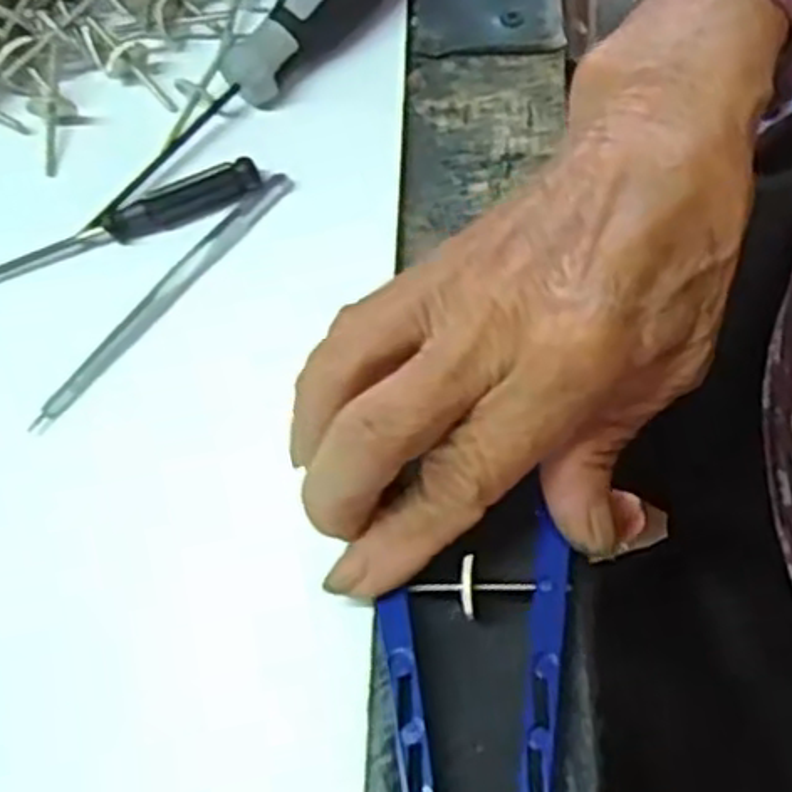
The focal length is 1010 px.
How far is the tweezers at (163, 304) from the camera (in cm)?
30.7
